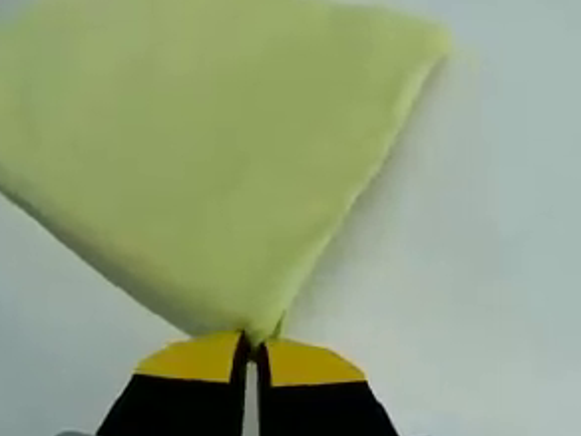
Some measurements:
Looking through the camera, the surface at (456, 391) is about 5.1 in away.
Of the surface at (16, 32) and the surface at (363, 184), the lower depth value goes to the surface at (363, 184).
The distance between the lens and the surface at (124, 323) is 6.0 in.
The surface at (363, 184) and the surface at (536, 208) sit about 3.1 in from each other.
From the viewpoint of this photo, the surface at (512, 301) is 5.7 in away.
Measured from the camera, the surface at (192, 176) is 7.2 in away.
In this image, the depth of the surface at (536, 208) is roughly 6.4 in.
